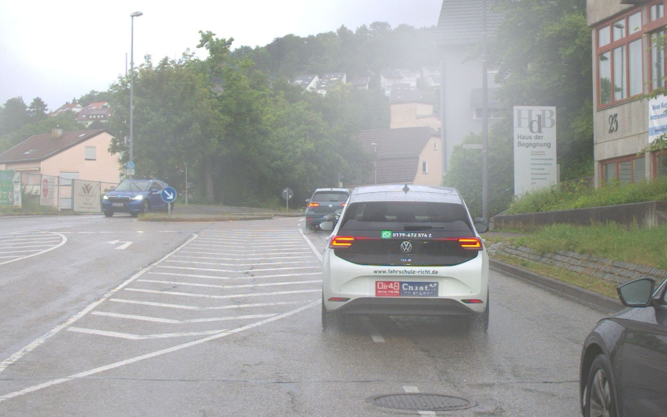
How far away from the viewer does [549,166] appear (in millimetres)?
40621

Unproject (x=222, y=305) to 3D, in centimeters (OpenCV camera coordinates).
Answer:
(-139, 120, 1669)

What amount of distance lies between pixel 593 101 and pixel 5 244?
20476mm

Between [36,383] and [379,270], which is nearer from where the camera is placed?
[36,383]

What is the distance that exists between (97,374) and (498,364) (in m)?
4.35

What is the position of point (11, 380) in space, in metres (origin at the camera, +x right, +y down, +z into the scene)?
(-2.54, 1.35, 10.56)

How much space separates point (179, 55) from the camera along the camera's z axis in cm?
6957

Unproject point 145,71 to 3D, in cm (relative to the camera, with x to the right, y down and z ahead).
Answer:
(-985, -713, 7028)

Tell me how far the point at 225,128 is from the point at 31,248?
4103cm

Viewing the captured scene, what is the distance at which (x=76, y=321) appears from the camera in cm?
1478

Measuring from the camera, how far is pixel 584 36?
41.7 metres

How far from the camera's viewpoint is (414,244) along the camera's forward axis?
13.2 m

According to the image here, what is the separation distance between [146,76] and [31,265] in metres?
46.6

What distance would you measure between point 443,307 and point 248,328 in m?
2.33

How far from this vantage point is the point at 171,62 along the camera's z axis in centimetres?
6887

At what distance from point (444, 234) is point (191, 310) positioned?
4.00 metres

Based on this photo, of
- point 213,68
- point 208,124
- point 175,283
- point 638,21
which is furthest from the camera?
point 213,68

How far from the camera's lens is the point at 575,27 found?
4148 centimetres

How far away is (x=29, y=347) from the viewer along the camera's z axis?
41.6ft

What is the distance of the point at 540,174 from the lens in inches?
1596

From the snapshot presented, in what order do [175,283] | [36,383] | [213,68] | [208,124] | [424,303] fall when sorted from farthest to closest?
[213,68], [208,124], [175,283], [424,303], [36,383]

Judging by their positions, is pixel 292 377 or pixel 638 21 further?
pixel 638 21

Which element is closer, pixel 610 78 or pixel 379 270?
pixel 379 270
